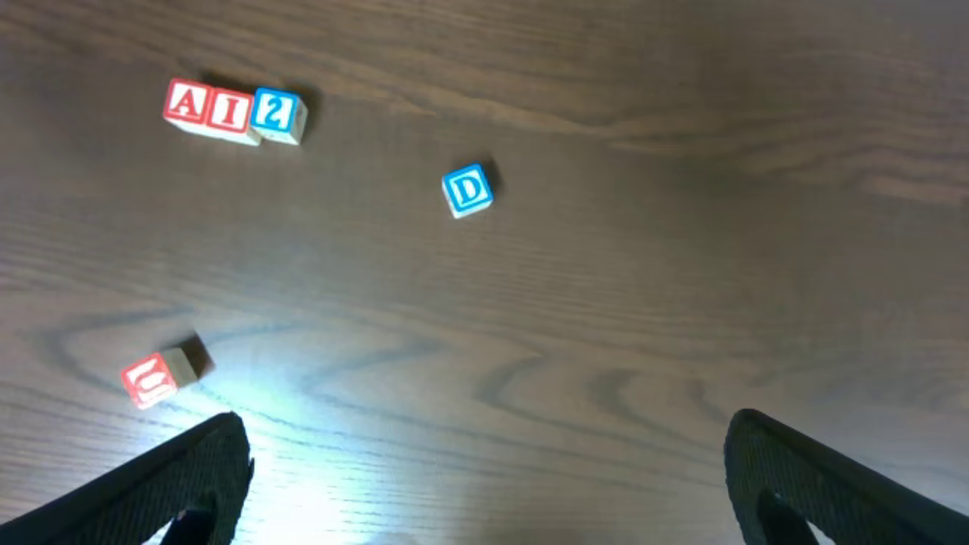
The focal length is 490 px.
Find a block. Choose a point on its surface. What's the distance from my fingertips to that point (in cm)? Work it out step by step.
Where the fingertips would meet: at (479, 450), depth ≈ 9.5 cm
Block: at (280, 112), depth ≈ 35.3 cm
Forward = object depth - fingertip depth = 35.3 - 9.5 = 25.8 cm
Right of the fingertips ≈ -14.4 cm
Down from the fingertips ≈ -14.9 cm
Straight-line distance = √(forward² + right² + down²) = √(25.8² + (-14.4)² + (-14.9)²) = 33.1 cm
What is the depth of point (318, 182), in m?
0.384
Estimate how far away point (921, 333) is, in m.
0.423
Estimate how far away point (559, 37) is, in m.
0.406
